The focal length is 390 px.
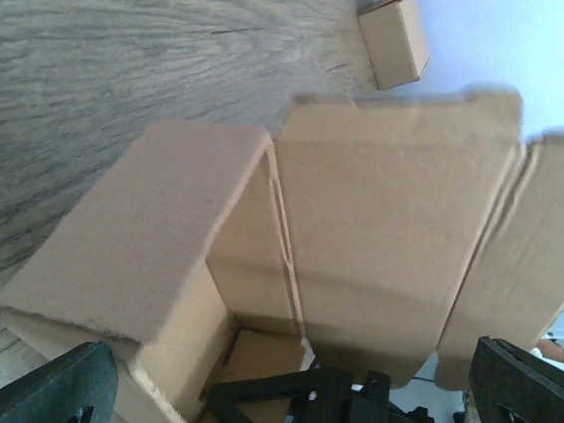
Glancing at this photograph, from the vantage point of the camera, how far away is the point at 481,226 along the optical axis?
0.494ft

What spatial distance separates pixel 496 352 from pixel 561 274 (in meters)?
0.103

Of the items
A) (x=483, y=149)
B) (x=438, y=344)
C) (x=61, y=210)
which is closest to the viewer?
(x=483, y=149)

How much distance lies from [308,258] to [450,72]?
1.963 ft

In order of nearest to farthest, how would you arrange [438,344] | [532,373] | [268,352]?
[532,373], [438,344], [268,352]

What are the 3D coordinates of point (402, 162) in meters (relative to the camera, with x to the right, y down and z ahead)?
(0.044, -0.018, 0.141)

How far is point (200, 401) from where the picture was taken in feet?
0.784

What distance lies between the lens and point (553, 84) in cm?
59.5

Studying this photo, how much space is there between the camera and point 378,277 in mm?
188

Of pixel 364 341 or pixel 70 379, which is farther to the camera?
pixel 364 341

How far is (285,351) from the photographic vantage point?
25.6 centimetres

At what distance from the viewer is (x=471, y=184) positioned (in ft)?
0.456

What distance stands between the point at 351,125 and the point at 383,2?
49.9 centimetres

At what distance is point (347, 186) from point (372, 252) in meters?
0.040

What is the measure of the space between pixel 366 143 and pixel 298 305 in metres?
0.120

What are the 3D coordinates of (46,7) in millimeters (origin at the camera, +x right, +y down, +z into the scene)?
(-118, -102, 199)

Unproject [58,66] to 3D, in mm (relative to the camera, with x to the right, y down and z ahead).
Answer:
(-114, -74, 201)

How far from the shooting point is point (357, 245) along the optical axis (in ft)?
0.578

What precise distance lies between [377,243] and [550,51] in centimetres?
60.6

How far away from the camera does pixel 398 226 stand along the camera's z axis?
0.530 feet

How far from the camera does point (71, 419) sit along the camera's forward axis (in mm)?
80

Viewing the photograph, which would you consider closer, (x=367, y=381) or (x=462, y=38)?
(x=367, y=381)

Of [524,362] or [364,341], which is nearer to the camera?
[524,362]
